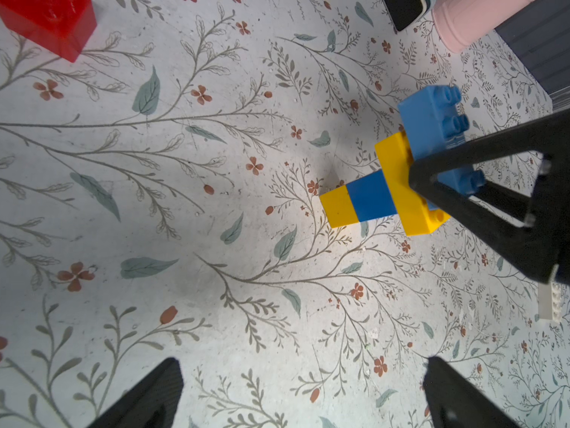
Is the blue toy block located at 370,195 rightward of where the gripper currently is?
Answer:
yes
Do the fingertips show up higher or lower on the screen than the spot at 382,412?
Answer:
higher
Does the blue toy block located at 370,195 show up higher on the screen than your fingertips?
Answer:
yes
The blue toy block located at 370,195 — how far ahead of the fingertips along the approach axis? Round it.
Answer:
roughly 11 centimetres
